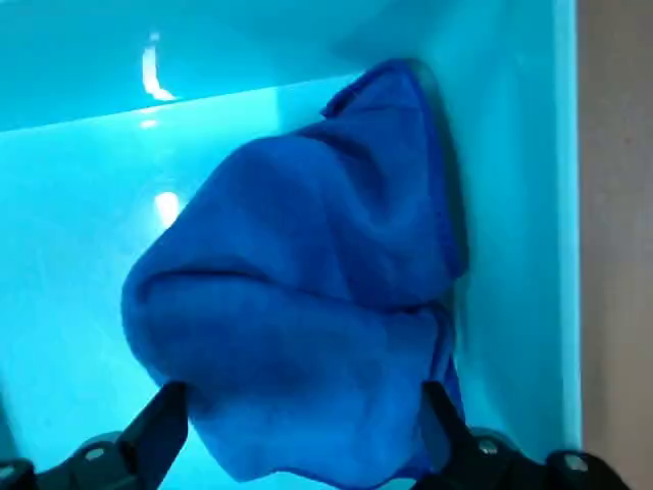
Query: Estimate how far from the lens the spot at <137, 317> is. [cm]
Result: That's 12.8 cm.
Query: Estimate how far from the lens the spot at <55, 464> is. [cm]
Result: That's 23.5 cm.
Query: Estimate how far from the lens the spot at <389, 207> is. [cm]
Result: That's 14.8 cm.
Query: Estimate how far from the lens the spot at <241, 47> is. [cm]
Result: That's 13.7 cm.
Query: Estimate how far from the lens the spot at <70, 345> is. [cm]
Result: That's 21.9 cm.
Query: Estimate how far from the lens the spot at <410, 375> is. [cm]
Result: That's 14.9 cm.
